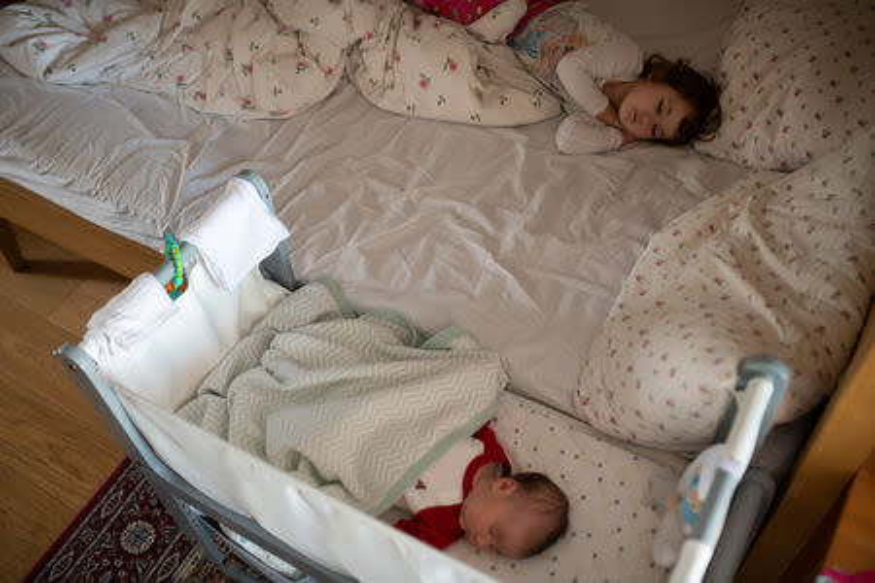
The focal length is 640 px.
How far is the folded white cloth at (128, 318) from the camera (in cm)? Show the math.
Endpoints: (87, 354), (165, 288)
Real size ≈ 15.3 cm
Apparent size = √((165 − 87)² + (354 − 288)²) = 102 px
Depth = focal length × real size / apparent size = 640 × 15.3 / 102 = 96.0 cm
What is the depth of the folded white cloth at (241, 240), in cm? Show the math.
Endpoints: (205, 268), (271, 203)
Real size ≈ 15.6 cm
Apparent size = √((271 − 205)² + (268 − 203)²) = 93 px
Depth = focal length × real size / apparent size = 640 × 15.6 / 93 = 107.4 cm
